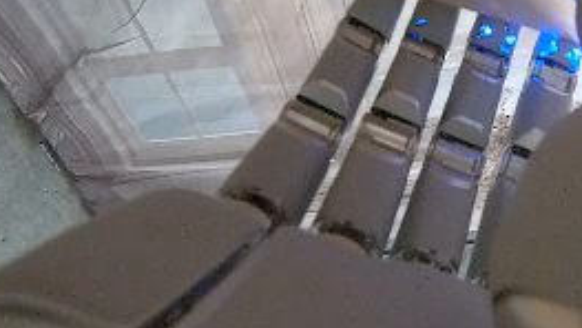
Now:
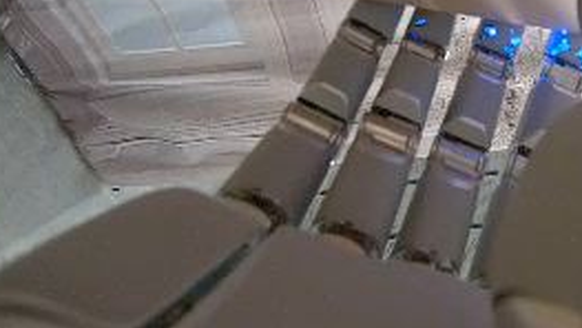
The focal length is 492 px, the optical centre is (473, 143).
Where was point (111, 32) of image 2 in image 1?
[137, 123]
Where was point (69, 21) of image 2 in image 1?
[100, 114]
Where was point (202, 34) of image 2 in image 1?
[222, 124]
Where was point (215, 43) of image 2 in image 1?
[234, 131]
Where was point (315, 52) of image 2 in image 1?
hidden
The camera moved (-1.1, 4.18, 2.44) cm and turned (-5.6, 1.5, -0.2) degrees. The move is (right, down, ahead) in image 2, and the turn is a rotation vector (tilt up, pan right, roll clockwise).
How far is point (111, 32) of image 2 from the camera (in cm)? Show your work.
In image 1: (137, 123)
Lens distortion: small, but non-square pixels can throw off triangulation
Depth ≈ 65.7 cm
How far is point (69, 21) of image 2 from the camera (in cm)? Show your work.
In image 1: (100, 114)
Lens distortion: small, but non-square pixels can throw off triangulation
Depth ≈ 64.1 cm
